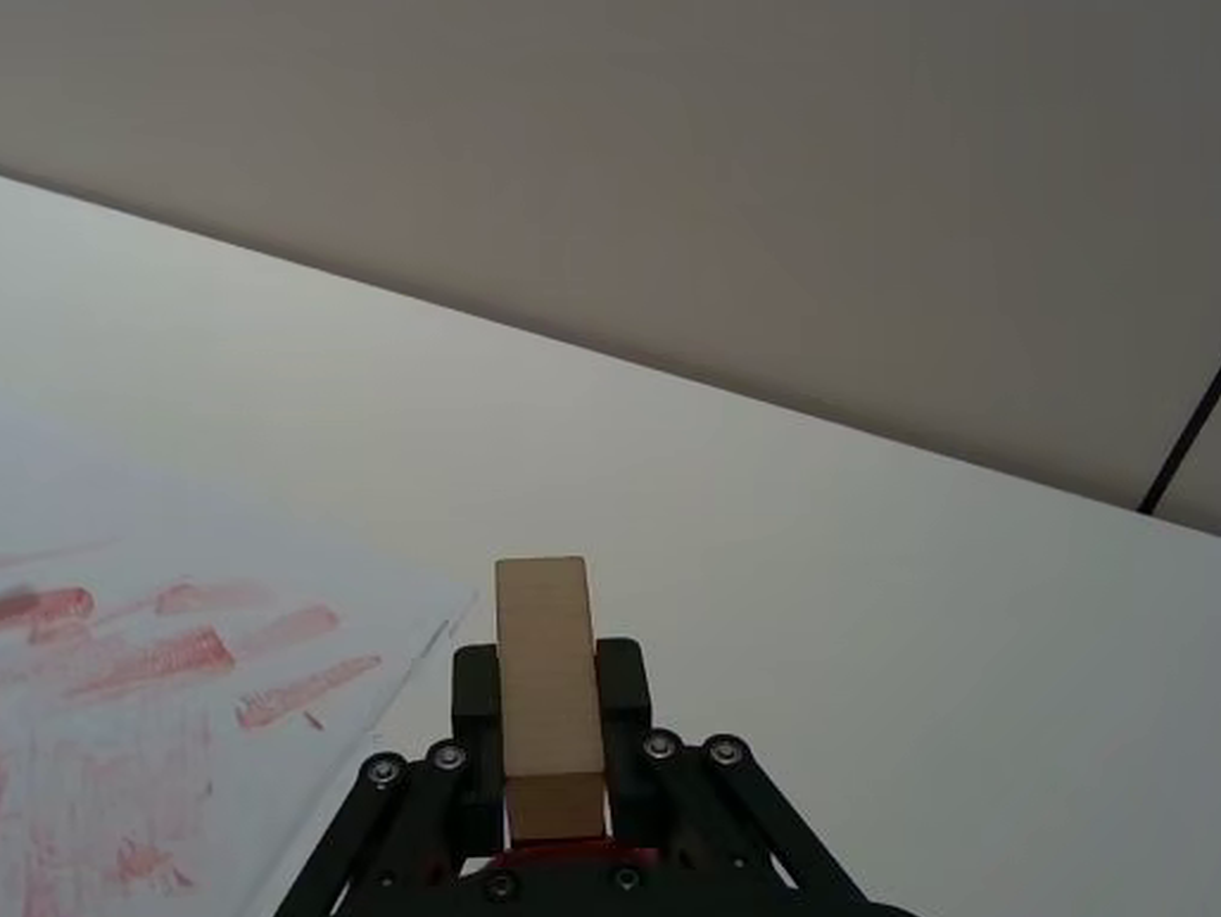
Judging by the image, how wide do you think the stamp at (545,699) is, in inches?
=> Approximately 0.7 in.
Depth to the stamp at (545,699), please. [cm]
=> It's about 15.7 cm away.
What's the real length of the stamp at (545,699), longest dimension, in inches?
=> 1.9 in end to end.
